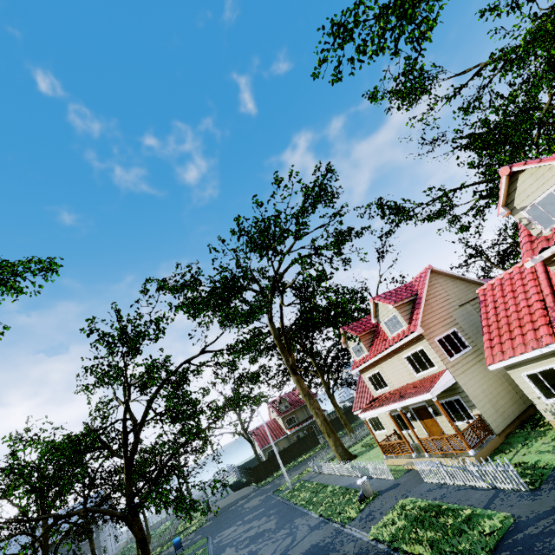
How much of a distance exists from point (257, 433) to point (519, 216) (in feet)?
172

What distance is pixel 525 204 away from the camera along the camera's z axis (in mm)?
10305

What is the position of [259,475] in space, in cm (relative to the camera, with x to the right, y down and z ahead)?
(-262, 2921, 4091)

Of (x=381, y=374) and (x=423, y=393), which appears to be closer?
(x=423, y=393)

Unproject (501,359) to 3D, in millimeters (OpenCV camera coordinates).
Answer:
(10394, 3800, 12867)

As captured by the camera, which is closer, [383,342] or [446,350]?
[446,350]

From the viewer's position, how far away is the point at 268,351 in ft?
136

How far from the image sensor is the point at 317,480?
24.9 meters

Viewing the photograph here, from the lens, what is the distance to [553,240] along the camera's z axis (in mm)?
9594

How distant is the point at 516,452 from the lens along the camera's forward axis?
39.9ft

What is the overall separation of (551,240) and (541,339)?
4.51 meters

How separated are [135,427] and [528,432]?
61.3 feet

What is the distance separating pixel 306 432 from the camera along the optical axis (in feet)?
164

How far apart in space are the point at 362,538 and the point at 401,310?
1148 centimetres

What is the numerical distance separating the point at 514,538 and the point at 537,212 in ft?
34.4

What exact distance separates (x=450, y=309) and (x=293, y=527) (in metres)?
17.3

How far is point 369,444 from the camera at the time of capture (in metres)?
27.3

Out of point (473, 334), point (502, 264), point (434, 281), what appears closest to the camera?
point (473, 334)

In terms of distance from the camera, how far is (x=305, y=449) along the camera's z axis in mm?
44062

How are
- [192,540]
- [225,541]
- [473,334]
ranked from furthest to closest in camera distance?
[192,540] → [225,541] → [473,334]

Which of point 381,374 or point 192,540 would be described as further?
point 192,540

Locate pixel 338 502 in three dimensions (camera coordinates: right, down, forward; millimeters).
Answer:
(3849, 14166, 17469)

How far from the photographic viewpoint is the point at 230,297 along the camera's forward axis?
29.6 metres
